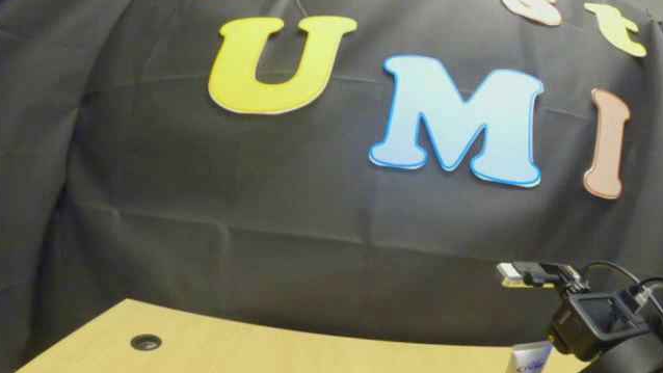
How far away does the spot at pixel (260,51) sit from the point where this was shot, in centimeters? About 78.3 cm.
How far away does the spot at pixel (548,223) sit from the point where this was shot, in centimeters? About 71.4 cm.
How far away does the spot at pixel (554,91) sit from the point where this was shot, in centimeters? About 72.7 cm.
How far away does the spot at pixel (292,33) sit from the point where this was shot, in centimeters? About 78.6 cm.
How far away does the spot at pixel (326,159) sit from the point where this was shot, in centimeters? About 75.9 cm.
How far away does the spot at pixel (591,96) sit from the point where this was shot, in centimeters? About 71.1 cm.
